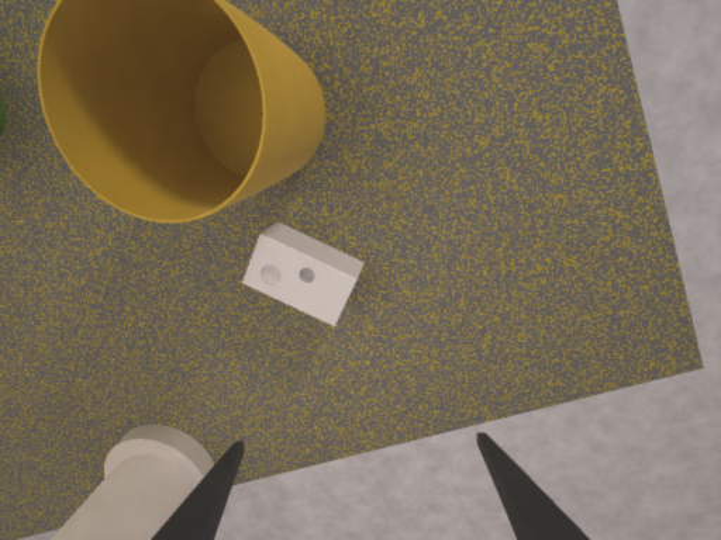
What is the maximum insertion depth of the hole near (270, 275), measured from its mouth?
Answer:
about 0.3 cm
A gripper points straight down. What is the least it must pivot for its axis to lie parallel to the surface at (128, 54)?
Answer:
about 1 deg
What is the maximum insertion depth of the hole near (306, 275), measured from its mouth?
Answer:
about 0.6 cm
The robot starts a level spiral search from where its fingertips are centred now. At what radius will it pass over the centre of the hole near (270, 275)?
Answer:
about 7.2 cm
